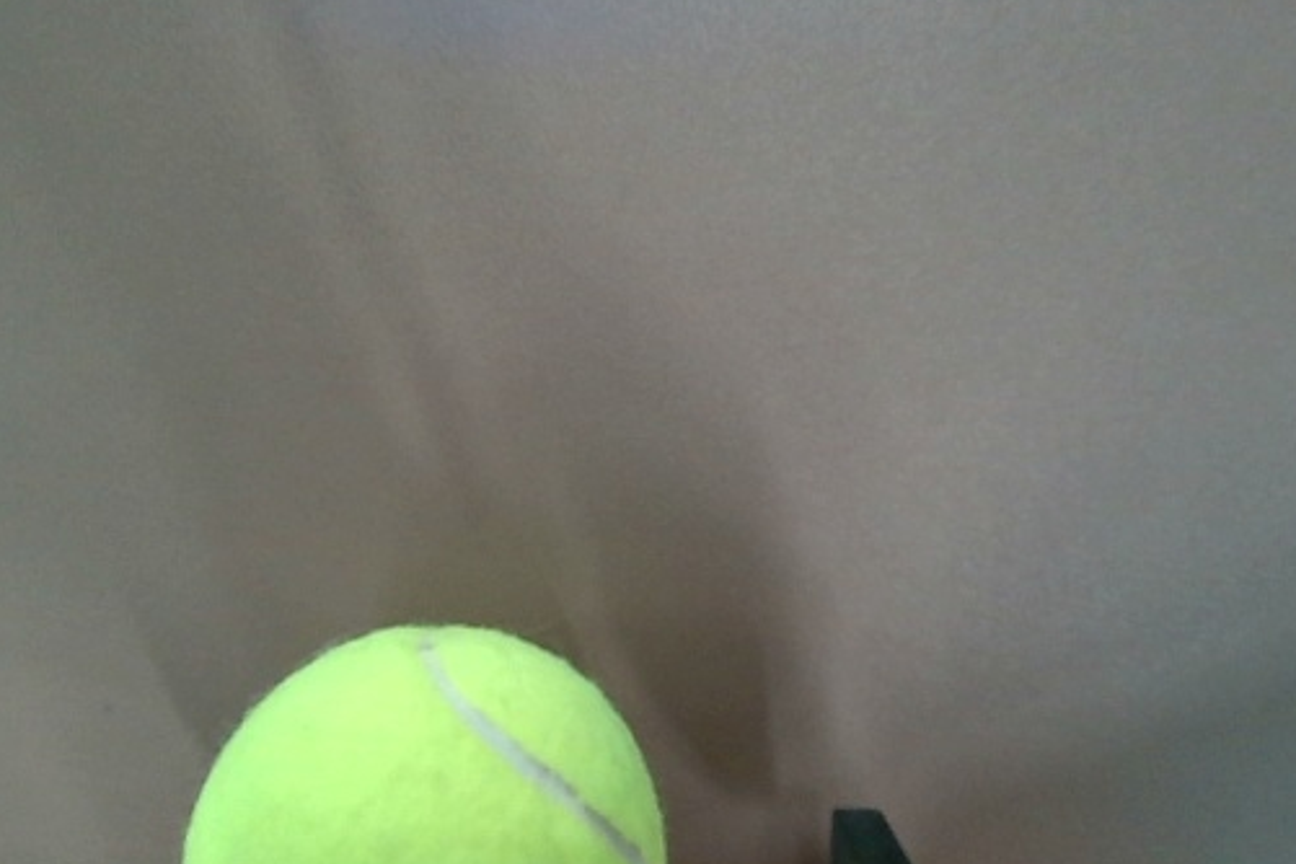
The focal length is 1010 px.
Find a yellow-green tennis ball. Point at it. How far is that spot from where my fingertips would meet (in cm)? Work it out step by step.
Where the fingertips would meet: pixel (545, 831), depth ~ 16.4 cm
Yellow-green tennis ball: pixel (430, 818), depth ~ 12.5 cm
Forward = object depth - fingertip depth = 12.5 - 16.4 = -3.9 cm
Right of the fingertips ~ -1.2 cm
Down from the fingertips ~ -1.6 cm
Straight-line distance = sqrt(forward**2 + right**2 + down**2) = sqrt((-3.9)**2 + (-1.2)**2 + (-1.6)**2) = 4.4 cm
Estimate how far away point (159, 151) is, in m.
0.153
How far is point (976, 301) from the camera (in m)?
0.148
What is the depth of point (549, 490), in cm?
15.8
